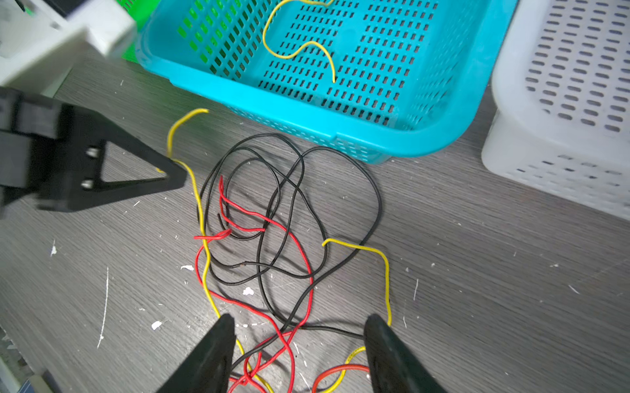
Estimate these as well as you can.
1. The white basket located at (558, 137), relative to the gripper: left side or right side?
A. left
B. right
B.
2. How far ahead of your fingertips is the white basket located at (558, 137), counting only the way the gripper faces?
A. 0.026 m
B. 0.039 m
B.
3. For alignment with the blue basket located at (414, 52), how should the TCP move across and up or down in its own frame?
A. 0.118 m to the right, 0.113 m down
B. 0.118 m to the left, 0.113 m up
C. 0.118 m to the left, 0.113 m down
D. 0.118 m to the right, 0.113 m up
D.
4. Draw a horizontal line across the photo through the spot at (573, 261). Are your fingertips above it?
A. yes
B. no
B.
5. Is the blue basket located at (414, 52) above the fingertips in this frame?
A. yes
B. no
A.
